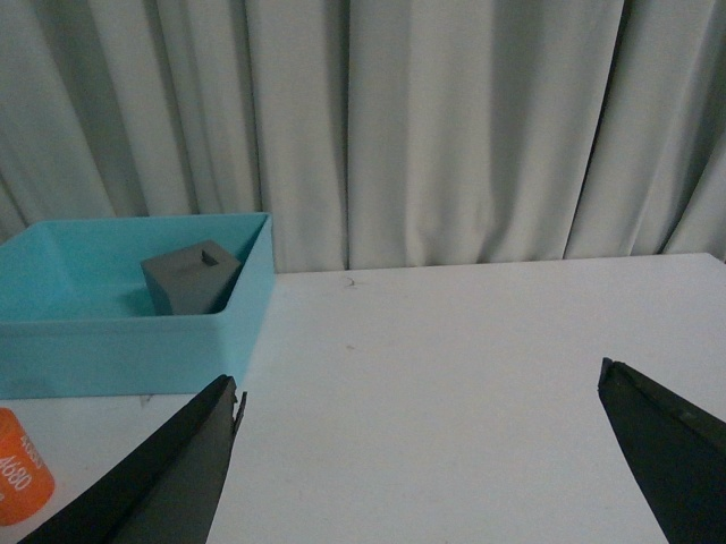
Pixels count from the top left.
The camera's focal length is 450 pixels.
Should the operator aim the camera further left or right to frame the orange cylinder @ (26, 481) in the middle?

left

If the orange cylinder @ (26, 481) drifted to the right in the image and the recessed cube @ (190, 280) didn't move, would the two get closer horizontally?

yes

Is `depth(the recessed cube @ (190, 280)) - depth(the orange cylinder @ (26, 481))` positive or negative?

positive

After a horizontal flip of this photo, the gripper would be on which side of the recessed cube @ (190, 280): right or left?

left

